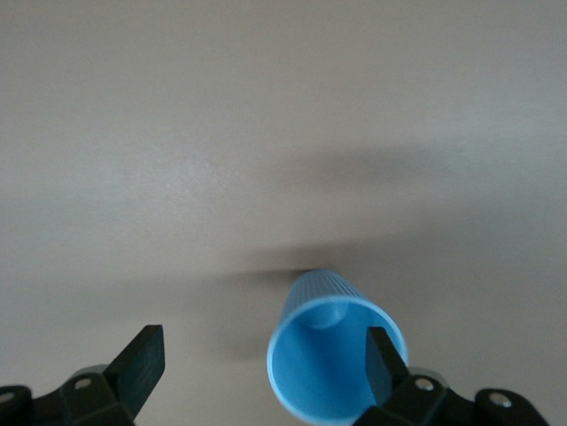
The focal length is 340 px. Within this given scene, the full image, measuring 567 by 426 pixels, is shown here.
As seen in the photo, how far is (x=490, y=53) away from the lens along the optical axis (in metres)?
0.284

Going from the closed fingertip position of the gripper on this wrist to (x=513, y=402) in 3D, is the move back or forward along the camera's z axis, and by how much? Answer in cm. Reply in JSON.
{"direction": "back", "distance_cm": 7.1}

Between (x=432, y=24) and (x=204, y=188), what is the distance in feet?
0.763

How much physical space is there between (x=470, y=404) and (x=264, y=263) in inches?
8.34

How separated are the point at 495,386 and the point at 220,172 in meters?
0.322

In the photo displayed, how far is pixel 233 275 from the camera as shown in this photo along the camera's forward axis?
30.0cm

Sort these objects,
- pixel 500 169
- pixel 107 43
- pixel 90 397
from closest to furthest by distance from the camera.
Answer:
pixel 90 397
pixel 107 43
pixel 500 169

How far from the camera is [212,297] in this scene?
0.302 m

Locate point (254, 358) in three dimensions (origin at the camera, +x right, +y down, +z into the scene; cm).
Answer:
(-2.9, 12.8, 31.0)

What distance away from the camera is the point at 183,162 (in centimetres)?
28.8

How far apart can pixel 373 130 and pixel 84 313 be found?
29.7 cm

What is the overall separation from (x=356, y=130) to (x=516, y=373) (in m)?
0.272

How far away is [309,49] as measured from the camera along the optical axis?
0.917 feet

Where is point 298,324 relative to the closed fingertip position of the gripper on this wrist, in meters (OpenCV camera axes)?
(0.021, 0.031, 0.134)

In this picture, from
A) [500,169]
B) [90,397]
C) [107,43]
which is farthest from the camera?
[500,169]

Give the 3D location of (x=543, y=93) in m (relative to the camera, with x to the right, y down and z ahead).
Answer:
(0.218, -0.104, 0.288)

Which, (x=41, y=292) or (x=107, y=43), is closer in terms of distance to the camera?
(x=107, y=43)

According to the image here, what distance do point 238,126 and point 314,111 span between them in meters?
0.064

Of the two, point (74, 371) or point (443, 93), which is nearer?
point (443, 93)

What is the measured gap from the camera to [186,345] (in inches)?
12.09

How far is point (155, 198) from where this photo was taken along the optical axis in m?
0.291

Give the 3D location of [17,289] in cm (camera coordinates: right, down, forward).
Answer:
(-23.5, 6.4, 29.7)

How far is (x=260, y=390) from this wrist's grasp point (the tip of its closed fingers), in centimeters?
17.9

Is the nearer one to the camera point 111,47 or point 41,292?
point 111,47

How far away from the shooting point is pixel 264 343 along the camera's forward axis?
1.014ft

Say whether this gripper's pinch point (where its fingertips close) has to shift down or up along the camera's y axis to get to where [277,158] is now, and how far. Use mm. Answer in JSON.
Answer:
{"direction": "up", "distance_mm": 111}

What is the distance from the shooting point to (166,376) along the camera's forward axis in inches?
12.20
